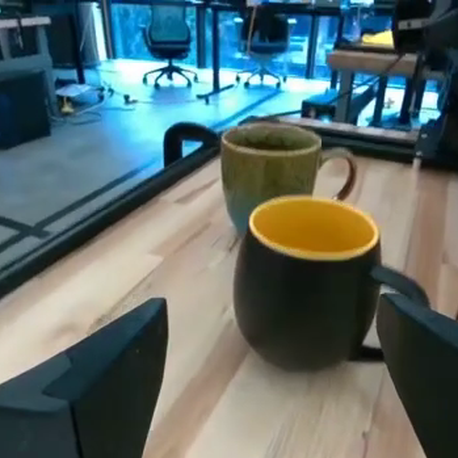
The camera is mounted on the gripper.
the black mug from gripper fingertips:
15.9 centimeters
